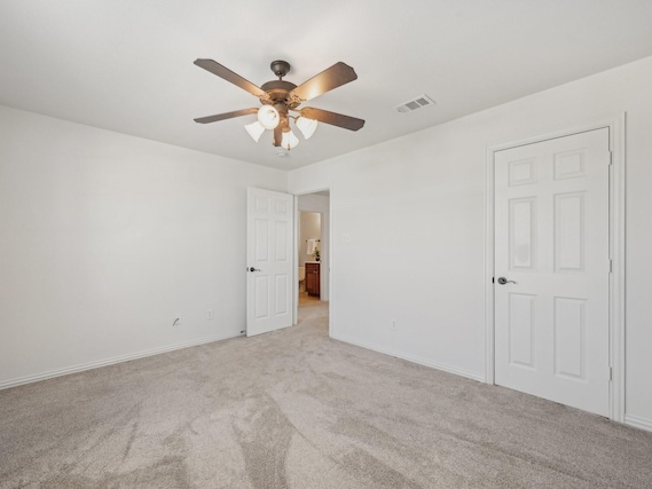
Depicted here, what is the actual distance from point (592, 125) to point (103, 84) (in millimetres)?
3692

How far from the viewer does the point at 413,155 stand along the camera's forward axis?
3.41 metres

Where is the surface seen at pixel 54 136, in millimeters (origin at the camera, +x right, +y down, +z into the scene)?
(-2629, -1041, 2867)

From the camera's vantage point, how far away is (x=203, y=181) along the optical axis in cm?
396

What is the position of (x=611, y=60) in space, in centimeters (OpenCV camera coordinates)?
(192, -125, 215)

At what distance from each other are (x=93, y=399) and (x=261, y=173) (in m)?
3.33

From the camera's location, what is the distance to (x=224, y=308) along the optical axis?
13.6 feet

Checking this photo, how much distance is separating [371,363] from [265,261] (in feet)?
6.75

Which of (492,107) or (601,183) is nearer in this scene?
(601,183)

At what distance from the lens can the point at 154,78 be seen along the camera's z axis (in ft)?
7.31

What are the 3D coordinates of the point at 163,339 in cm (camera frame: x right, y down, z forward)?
(-194, 113, 358)

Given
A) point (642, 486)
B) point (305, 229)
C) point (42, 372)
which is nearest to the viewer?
point (642, 486)

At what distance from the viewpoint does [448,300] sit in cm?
310

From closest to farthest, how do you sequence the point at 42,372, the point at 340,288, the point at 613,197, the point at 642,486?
the point at 642,486 → the point at 613,197 → the point at 42,372 → the point at 340,288

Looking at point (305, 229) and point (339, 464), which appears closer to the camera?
point (339, 464)

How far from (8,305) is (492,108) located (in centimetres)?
467

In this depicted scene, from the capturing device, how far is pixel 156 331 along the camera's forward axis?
11.6 feet

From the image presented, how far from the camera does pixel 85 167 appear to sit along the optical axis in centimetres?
304

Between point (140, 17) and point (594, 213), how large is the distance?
10.6 feet

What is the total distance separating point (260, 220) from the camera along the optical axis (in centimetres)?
440

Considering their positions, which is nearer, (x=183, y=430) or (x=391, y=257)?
(x=183, y=430)

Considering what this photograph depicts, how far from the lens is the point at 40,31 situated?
171 centimetres

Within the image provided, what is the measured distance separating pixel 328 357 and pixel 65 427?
2.27 metres
